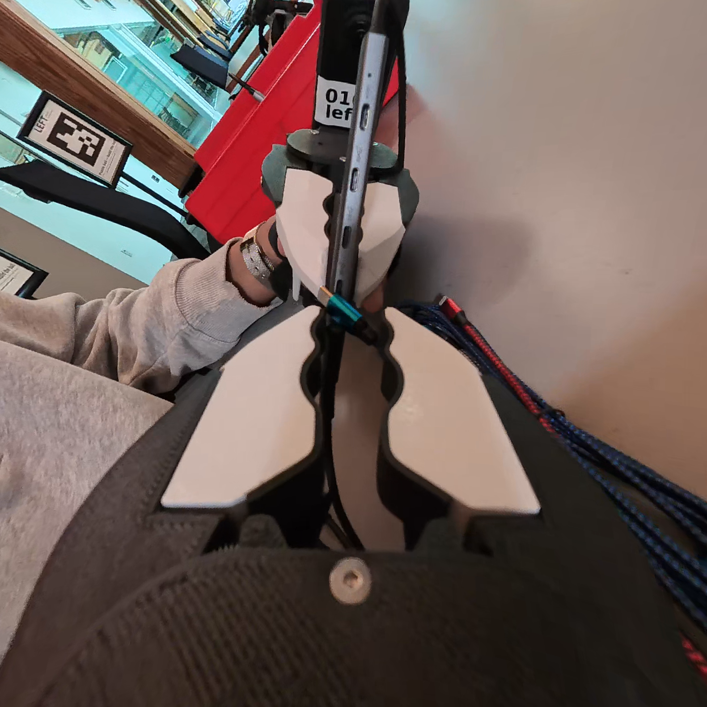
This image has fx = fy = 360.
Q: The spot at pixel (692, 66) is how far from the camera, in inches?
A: About 6.8 in from the camera.
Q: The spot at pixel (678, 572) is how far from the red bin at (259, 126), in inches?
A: 17.3 in
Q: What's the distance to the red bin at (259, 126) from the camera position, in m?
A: 0.361 m from the camera.
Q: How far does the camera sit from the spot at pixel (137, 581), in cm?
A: It's roughly 5.6 cm from the lens.
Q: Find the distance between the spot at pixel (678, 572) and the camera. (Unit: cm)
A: Estimated at 11.2 cm.
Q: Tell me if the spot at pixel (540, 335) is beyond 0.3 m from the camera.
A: no
